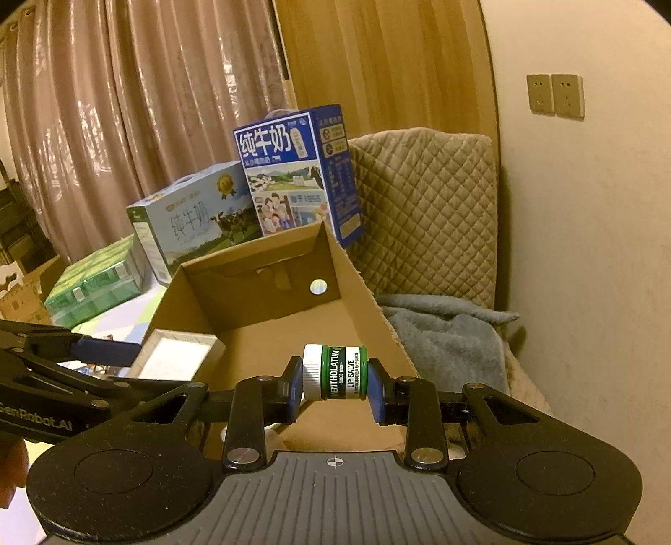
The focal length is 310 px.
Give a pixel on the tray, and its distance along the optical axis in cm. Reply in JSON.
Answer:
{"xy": [176, 356], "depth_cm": 18.9}

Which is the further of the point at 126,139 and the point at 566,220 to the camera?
the point at 126,139

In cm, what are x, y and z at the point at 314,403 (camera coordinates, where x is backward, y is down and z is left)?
(-32.8, 12.3, 2.2)

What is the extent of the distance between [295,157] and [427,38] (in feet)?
1.47

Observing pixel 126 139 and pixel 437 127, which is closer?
pixel 437 127

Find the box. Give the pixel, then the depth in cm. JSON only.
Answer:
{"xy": [252, 310], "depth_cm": 45.8}

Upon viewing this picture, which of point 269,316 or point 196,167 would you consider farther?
point 196,167

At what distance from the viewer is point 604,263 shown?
436 mm

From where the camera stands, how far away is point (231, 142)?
4.473ft

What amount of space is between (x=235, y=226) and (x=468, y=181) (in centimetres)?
56.1

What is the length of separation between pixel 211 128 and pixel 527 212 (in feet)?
4.57

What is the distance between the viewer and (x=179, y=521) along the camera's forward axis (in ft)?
0.12

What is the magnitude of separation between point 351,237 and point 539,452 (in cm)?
61.3

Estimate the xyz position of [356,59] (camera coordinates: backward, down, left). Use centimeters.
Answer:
(-56.3, -51.4, -4.9)

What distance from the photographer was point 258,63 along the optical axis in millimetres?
1201

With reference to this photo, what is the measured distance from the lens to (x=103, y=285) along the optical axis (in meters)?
0.59

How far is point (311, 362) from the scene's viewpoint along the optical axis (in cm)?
13.0

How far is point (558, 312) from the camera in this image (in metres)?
0.62

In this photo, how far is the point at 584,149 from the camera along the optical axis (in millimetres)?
404
